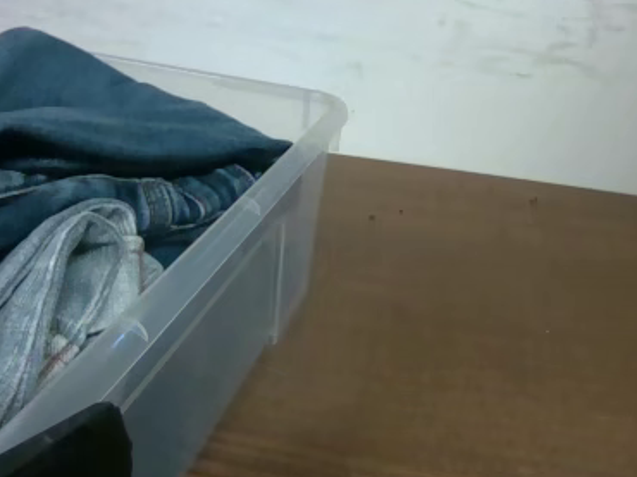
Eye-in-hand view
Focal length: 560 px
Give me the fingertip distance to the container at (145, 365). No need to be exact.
4 inches.
